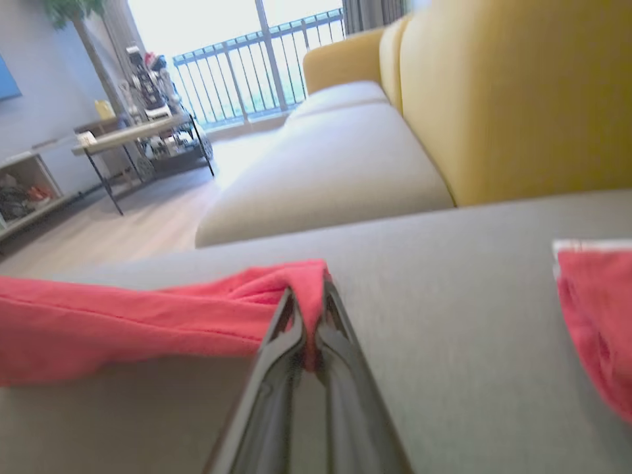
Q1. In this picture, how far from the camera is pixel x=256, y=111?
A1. 3.98 metres

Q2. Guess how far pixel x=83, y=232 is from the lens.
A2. 2.02 metres

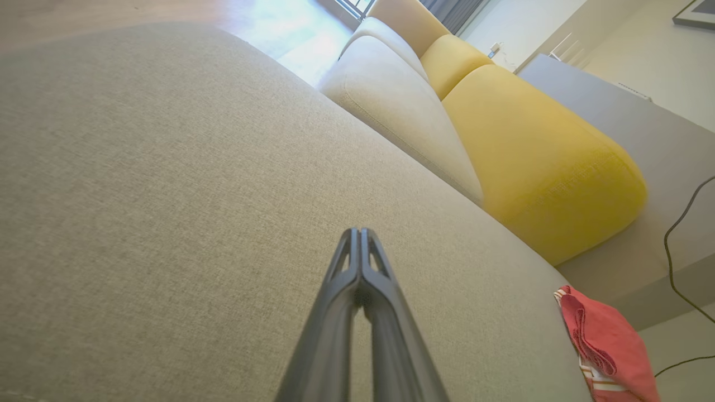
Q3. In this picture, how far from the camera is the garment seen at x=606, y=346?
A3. 0.41 metres

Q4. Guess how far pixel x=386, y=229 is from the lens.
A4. 0.29 metres

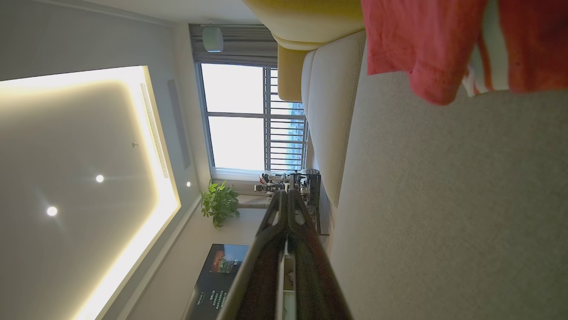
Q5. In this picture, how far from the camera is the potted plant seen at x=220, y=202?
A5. 3.91 metres

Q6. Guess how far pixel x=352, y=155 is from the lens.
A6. 0.40 metres

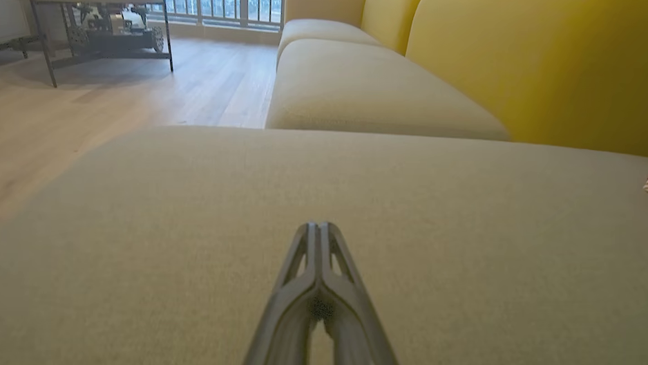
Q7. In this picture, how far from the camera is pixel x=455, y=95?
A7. 0.95 metres

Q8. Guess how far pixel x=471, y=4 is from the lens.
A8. 1.12 metres

